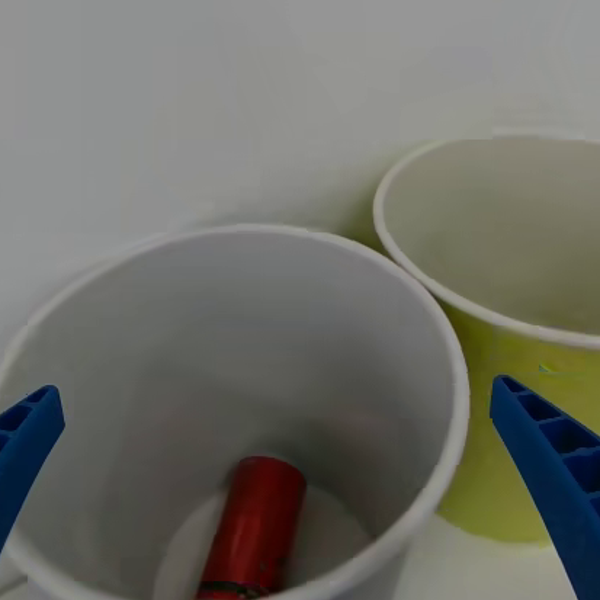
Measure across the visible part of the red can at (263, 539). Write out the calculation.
Physical size ≈ 5.1 cm
Endpoints: (219, 526), (291, 548)
Size in pixels = √((291 − 219)² + (548 − 526)²) = 75 px
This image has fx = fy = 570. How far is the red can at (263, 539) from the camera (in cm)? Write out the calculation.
Depth = focal length × physical size ÷ size in pixels = 570 × 5.1 ÷ 75 = 38.8 cm
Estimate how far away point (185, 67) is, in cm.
29.3
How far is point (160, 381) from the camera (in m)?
0.362
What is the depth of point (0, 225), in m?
0.280
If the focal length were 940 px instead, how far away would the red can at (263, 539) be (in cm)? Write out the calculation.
Depth = focal length × physical size ÷ size in pixels = 940 × 5.1 ÷ 75 = 63.9 cm
